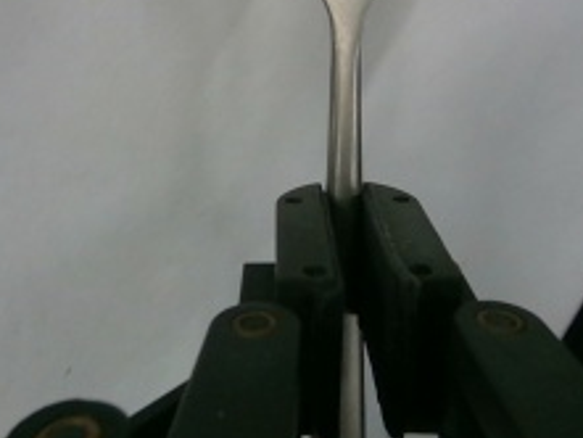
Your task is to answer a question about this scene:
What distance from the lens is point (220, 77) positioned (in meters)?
0.13

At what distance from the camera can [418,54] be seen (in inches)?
5.44

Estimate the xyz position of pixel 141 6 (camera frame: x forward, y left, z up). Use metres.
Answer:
(0.128, 0.034, 0.048)

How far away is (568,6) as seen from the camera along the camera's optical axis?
0.14 meters

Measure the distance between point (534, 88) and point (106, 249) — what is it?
0.11 m

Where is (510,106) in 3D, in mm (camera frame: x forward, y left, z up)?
(143, -55, 28)

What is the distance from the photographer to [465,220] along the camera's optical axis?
14.5 cm

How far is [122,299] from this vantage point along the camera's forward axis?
5.36 inches

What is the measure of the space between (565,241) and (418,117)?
52 mm

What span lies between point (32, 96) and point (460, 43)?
10.2 cm

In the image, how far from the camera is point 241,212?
0.14 m

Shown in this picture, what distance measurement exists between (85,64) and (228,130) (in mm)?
35

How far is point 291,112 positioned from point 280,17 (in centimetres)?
2.2

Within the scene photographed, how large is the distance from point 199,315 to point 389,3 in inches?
3.46

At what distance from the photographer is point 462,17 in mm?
138

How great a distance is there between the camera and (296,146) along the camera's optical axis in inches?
5.39

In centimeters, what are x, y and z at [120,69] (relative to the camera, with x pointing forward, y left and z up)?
(12.9, 3.9, 3.4)

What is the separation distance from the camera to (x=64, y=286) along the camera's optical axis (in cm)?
13.4
